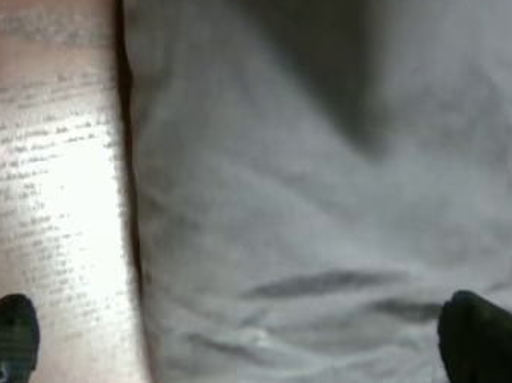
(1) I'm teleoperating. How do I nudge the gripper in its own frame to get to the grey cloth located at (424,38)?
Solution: Right by 6.2 centimeters, up by 3.1 centimeters, forward by 9.3 centimeters
